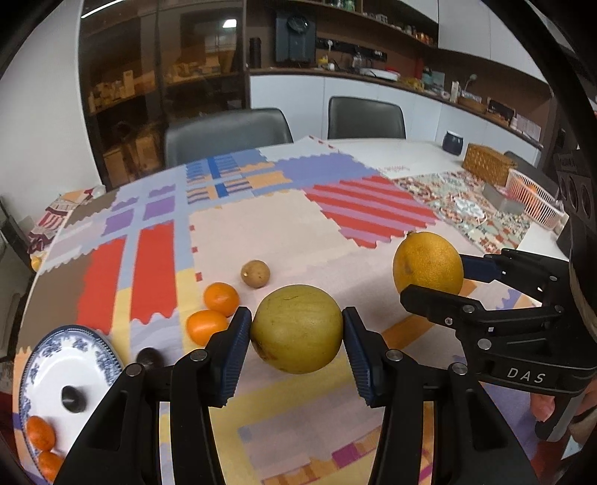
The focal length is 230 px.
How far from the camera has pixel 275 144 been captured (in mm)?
627

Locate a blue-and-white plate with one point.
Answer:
(49, 358)

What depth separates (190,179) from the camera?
0.44m

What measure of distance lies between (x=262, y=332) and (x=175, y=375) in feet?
0.16

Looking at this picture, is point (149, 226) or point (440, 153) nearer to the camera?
point (149, 226)

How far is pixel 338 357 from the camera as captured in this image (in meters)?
0.18

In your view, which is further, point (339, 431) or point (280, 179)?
point (280, 179)

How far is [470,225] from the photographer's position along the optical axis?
336 mm

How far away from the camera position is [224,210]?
0.34 m

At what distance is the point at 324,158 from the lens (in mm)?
518

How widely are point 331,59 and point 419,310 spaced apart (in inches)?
69.79

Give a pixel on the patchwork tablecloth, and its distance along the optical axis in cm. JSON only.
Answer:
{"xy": [261, 231], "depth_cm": 30.3}

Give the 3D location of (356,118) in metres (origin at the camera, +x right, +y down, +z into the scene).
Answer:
(0.245, -0.547, 0.789)

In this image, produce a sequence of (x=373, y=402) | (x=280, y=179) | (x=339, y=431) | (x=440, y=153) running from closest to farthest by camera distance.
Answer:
(x=373, y=402), (x=339, y=431), (x=280, y=179), (x=440, y=153)

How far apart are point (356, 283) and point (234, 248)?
152mm

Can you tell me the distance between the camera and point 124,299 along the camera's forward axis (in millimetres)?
212

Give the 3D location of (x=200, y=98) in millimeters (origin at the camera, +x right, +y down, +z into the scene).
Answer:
(-506, -823, 932)

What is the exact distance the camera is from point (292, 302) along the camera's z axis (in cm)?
10.5

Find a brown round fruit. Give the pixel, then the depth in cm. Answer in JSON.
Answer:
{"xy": [255, 273], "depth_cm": 22.1}

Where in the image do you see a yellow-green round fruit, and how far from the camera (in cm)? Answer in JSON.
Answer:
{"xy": [297, 328], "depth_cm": 9.7}

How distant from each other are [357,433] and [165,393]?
0.14 metres
